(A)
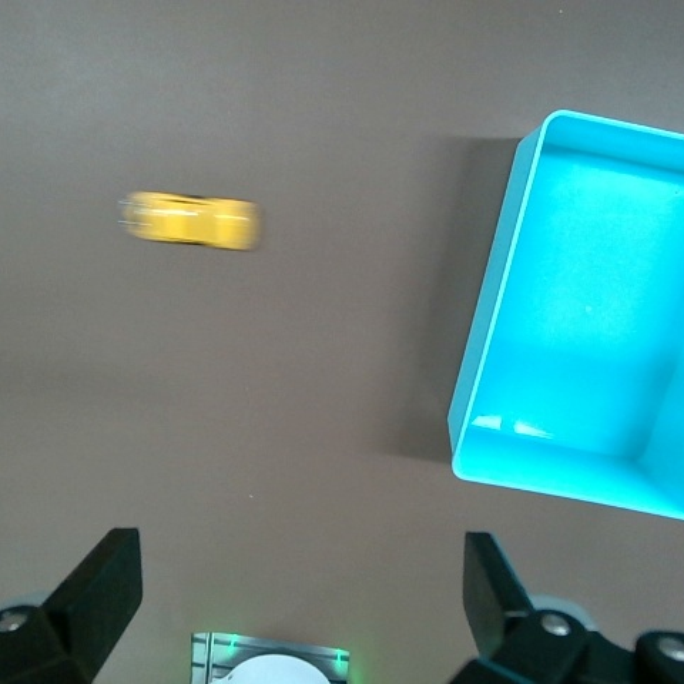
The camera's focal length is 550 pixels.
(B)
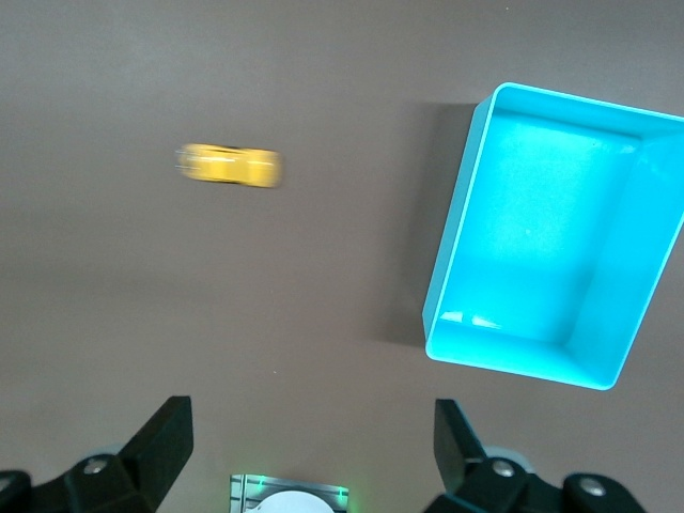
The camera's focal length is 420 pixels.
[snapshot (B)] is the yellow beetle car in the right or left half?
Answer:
left
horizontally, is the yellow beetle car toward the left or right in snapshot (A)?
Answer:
left
